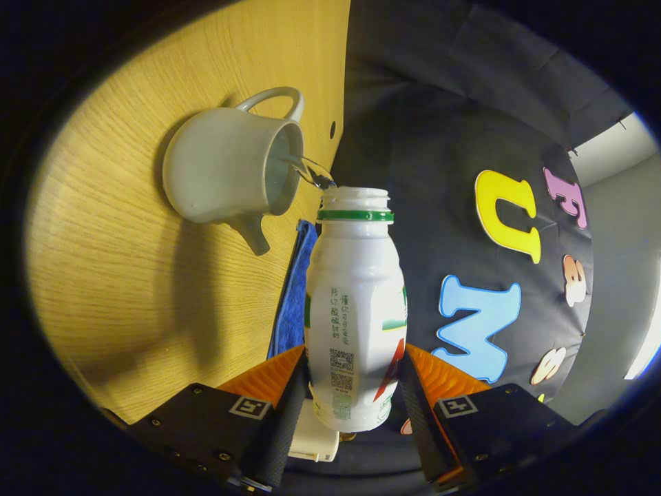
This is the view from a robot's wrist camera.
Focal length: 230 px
### What's the difference between how far the spot at pixel (x=531, y=337) is and how far the spot at pixel (x=362, y=255) is from the camera?
~329 mm

### Measure how far the spot at pixel (x=354, y=351) and the spot at pixel (x=532, y=277) are from each other.
~726 mm

### Need depth of the spot at pixel (x=506, y=302) from the camera.
~455 mm

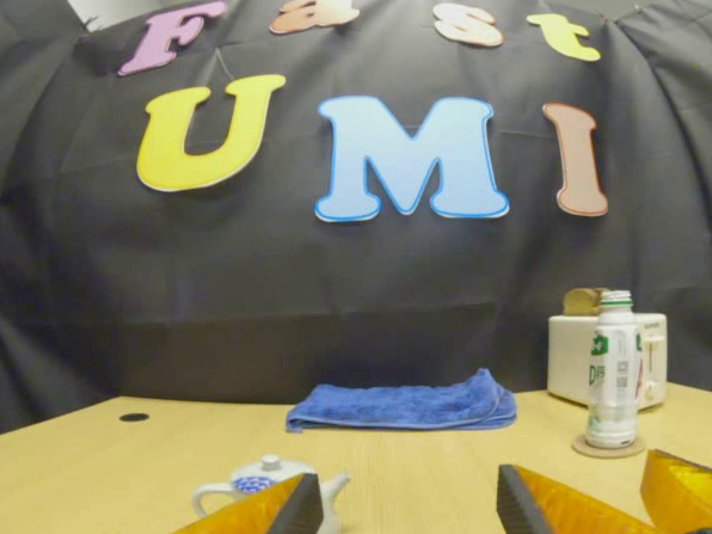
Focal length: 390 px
### What's the difference between how far the spot at pixel (x=282, y=127) is and how far the small white teapot seen at (x=255, y=479) is from the camera?
~558 mm

### Measure how far the spot at pixel (x=528, y=152) and the small white teapot seen at (x=255, y=479) are from each other.
~820 mm

### Need depth of the bottle seen at (x=615, y=368) from the camera.
~332 mm

